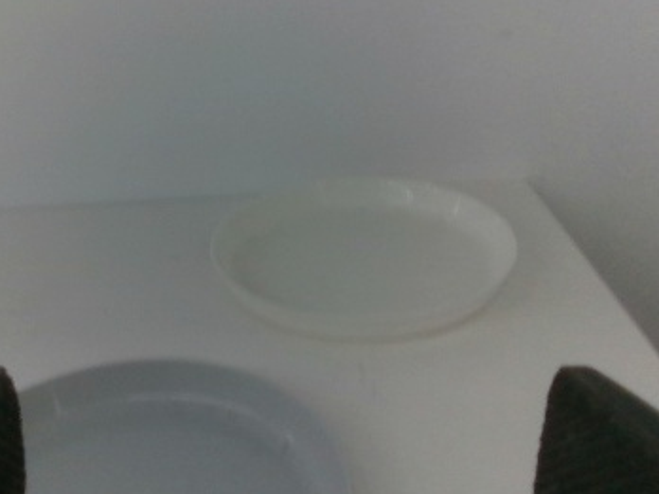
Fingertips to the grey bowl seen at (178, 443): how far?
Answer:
302 mm away.
